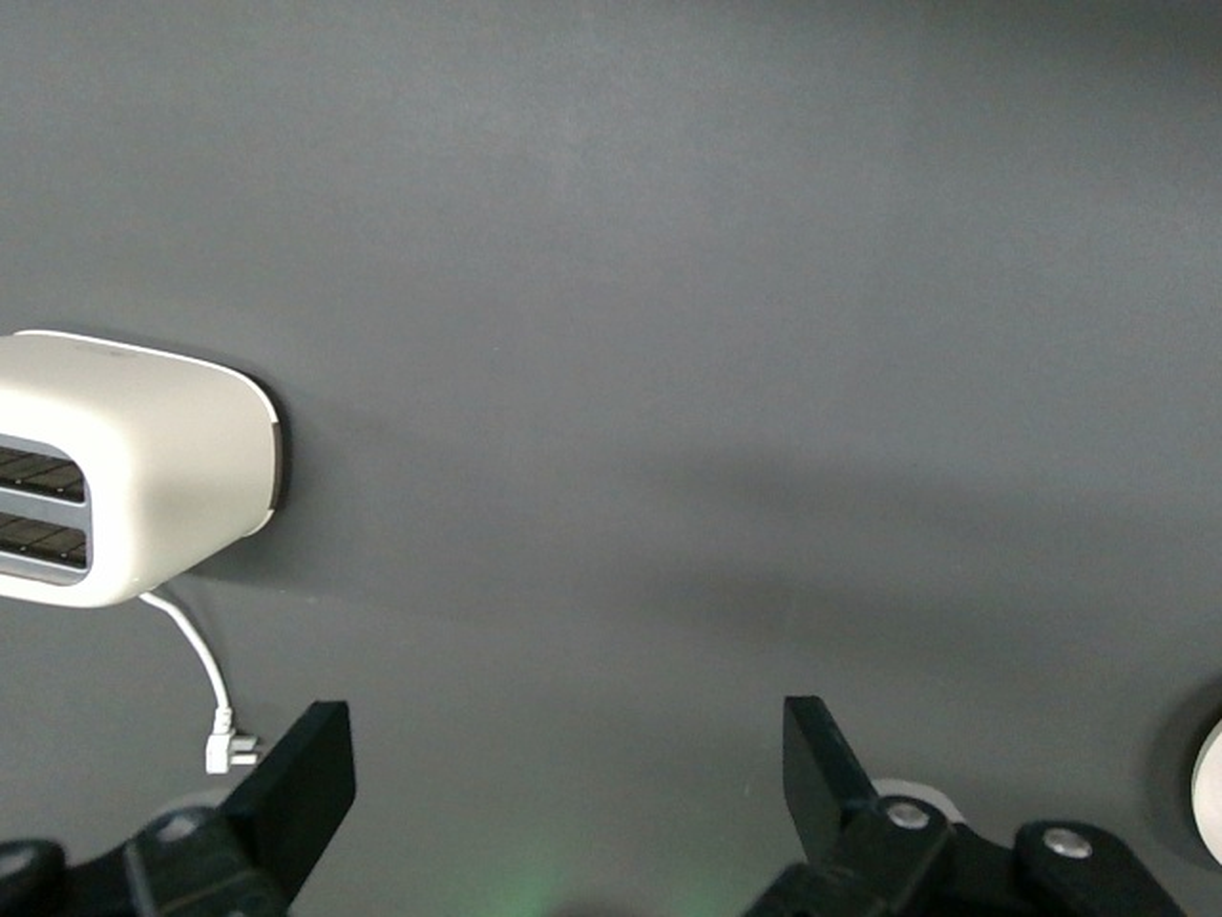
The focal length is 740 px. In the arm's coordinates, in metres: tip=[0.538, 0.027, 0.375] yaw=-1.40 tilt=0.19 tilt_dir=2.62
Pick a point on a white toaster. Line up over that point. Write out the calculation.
White toaster: pixel (134, 469)
Spot straight below the gripper: (665, 430)
Gap right in the image ≈ -0.290 m
Gap up in the image ≈ 0.008 m, ignoring height (the point only appears below the landing spot because of the viewpoint)
Image right, in the arm's axes = (cos(yaw), sin(yaw)) = (cos(-1.40), sin(-1.40)) = (0.170, -0.985)
Image up, in the arm's axes = (-sin(yaw), cos(yaw)) = (0.985, 0.170)
Move = gap right × image right + gap up × image up = -0.290 × (0.170, -0.985) + 0.008 × (0.985, 0.170) = (-0.041, 0.287) m
New position = tip + move = (0.538, 0.027) + (-0.041, 0.287) = (0.497, 0.314) m
Distance to move = √((-0.041)² + 0.287²) = 0.290 m
Lined up before the move (within 0.02 m)? 0.290 ≥ 0.02, so no
